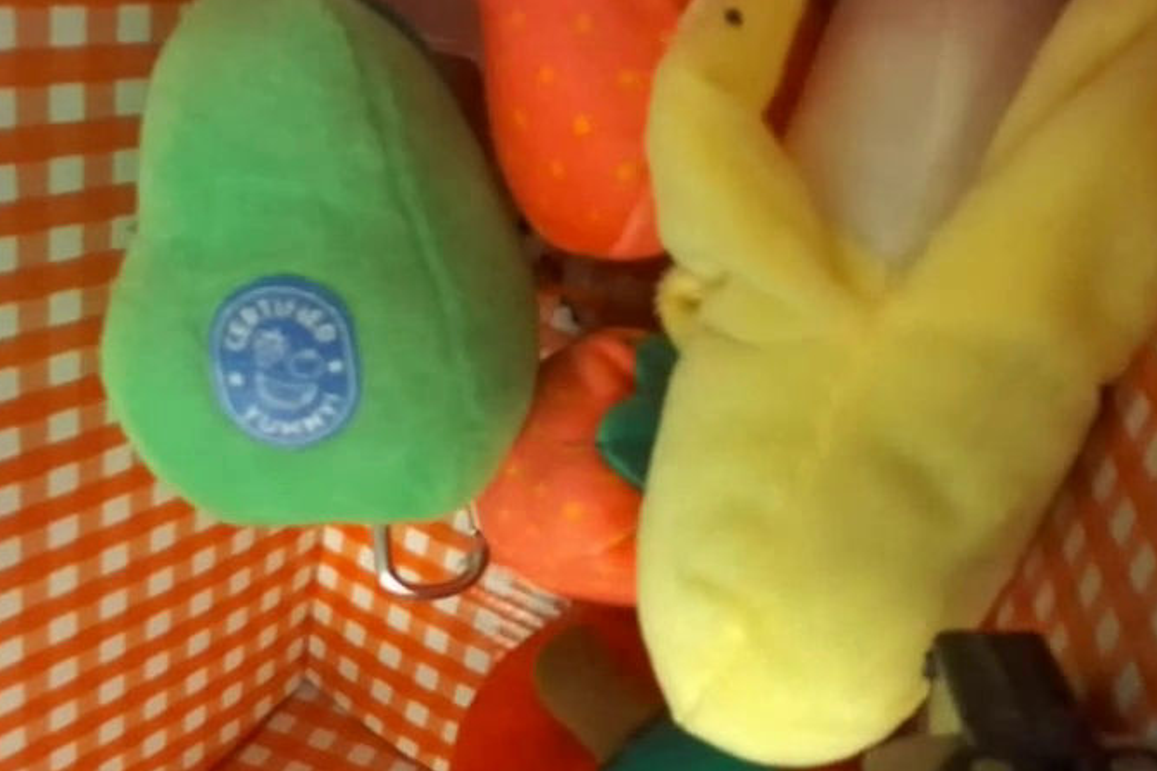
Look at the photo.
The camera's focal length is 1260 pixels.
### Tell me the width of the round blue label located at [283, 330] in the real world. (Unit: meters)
0.022 m

